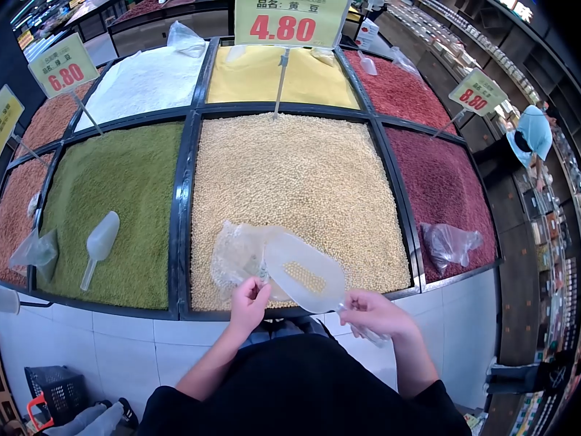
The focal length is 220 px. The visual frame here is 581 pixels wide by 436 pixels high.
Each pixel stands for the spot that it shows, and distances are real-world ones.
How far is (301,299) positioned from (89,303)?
0.720 meters

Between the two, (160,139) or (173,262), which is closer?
(173,262)

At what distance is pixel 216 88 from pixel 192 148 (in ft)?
1.317

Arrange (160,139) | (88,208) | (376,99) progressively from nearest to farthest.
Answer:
(88,208)
(160,139)
(376,99)

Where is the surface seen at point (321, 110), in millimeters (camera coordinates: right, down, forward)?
(142, -466, 885)

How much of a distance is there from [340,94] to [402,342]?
1057 mm

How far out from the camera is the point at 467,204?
836mm

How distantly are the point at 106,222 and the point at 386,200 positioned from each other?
0.979 m

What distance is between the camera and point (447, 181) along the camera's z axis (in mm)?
811

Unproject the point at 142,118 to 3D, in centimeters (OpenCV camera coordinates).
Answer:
(-61.4, -43.2, 72.4)

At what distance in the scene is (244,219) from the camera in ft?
2.211

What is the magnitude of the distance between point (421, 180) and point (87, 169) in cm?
133.1

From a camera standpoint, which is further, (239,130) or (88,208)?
(239,130)

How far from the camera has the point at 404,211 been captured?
2.527 ft

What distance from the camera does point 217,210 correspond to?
0.691 metres

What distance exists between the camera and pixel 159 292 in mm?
560

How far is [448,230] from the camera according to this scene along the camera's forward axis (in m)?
0.712

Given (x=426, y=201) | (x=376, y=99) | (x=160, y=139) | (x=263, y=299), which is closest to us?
(x=263, y=299)

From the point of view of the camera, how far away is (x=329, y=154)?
2.489ft

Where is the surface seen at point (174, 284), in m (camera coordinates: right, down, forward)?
(-0.328, 0.189, 0.555)

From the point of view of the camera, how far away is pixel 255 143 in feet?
2.538

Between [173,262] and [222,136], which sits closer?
[173,262]

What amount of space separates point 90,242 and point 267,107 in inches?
32.44
